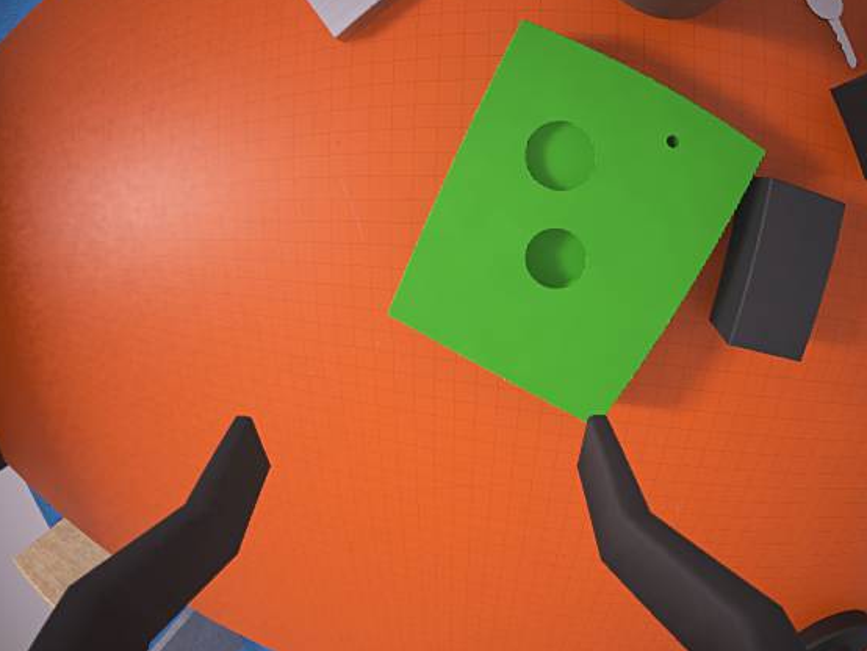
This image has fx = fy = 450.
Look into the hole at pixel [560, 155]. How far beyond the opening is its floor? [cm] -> 0.5 centimeters.
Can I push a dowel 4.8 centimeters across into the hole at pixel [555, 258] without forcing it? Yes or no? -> No.
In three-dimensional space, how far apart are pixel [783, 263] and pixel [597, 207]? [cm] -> 7.6 centimeters.
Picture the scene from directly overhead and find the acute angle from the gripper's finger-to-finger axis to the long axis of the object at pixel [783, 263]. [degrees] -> 82 deg.
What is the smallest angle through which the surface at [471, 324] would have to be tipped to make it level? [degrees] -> 0 deg.
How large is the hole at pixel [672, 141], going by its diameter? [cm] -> 0.5 centimeters.
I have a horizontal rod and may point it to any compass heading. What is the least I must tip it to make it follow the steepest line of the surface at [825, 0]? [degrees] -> 0 deg.
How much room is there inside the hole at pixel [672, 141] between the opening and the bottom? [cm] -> 0.8 centimeters.
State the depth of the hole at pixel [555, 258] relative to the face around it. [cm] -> 0.8 centimeters.
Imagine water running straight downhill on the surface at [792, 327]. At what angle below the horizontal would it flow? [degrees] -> 0 deg.
